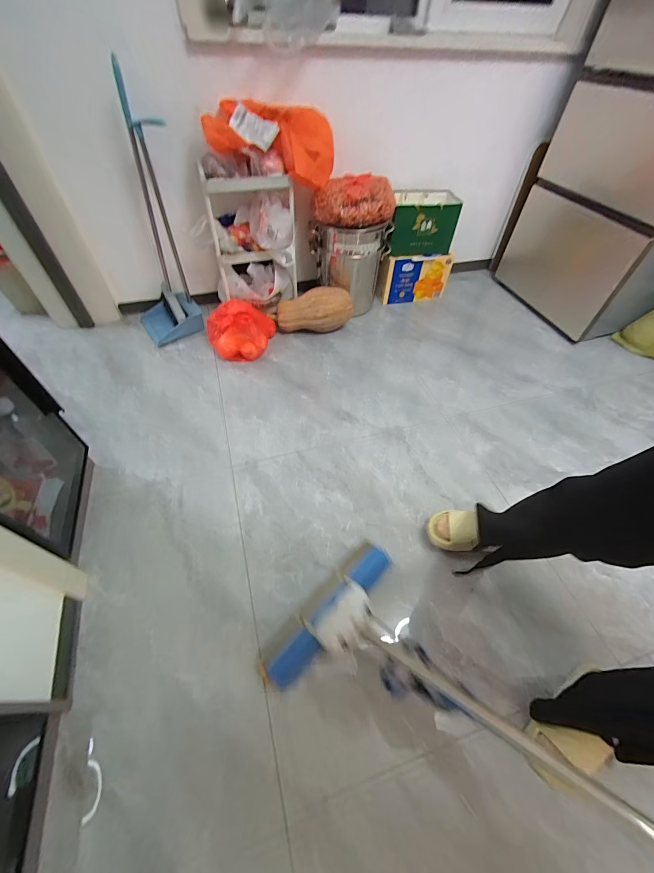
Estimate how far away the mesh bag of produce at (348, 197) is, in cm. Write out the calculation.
Opposite edges: (311, 206), (395, 199)
Actual size ≈ 33.2 cm
Size in the image = √((395 - 311)² + (206 - 199)²) = 84 px
Focal length ≈ 330 px
Distance = focal length × actual size / size in the image = 330 × 33.2 / 84 = 130.4 cm
